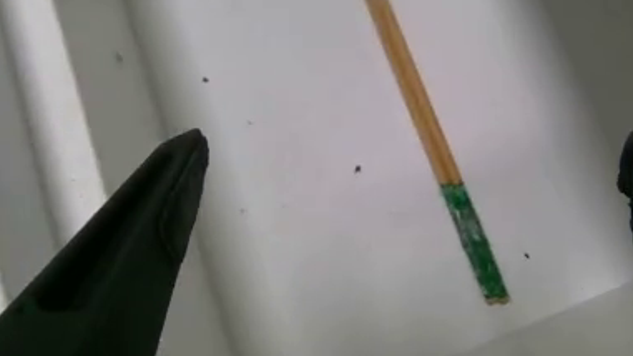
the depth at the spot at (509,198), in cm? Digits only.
32.1
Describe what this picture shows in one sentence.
A black gripper is held over a white surface with a few dark specks, on which lies a slim, light brown wooden item with a green end.
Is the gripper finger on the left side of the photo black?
Yes, the gripper finger on the left is black.
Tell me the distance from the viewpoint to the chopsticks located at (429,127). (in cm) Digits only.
33.0
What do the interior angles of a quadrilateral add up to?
360 degrees
